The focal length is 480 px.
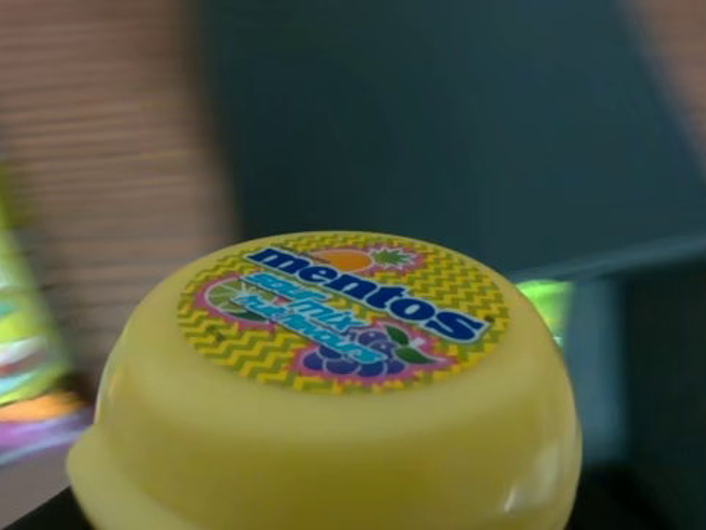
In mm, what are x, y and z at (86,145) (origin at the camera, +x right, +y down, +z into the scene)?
(-125, -56, 217)

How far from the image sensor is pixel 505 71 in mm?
203

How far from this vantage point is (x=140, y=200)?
0.225 meters

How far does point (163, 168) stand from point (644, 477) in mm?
302

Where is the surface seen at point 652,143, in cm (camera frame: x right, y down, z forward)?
(12.1, -4.9, 19.8)

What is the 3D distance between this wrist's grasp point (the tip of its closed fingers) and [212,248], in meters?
0.158

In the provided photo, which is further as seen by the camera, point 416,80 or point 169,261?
point 169,261

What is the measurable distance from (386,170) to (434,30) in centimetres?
7.2

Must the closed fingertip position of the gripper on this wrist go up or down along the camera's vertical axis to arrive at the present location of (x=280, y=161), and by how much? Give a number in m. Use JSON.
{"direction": "up", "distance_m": 0.073}

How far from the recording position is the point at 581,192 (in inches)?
7.42

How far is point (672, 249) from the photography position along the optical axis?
184 mm

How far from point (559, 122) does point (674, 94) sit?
2.16 inches

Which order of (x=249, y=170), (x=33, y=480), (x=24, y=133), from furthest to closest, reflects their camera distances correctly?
(x=33, y=480), (x=24, y=133), (x=249, y=170)

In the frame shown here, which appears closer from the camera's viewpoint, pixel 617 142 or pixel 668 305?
pixel 617 142

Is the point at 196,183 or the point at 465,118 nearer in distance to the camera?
the point at 465,118

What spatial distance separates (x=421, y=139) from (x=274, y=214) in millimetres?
65

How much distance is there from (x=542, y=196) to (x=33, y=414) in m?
0.231

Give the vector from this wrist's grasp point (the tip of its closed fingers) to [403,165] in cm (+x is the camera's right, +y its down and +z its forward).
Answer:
(2.4, -7.2, 9.0)

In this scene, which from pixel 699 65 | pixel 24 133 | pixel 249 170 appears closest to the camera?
pixel 249 170

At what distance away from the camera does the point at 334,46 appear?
0.655ft

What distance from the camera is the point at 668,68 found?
264mm

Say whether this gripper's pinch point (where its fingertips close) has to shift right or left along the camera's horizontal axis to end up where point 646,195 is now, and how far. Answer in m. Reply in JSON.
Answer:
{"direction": "right", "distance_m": 0.120}

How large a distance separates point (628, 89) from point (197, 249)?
206mm

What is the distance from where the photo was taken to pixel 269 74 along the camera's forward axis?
0.193m

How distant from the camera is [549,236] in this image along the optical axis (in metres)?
0.181

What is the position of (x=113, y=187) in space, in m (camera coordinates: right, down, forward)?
(-0.114, -0.037, 0.222)

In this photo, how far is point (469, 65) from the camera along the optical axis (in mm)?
203
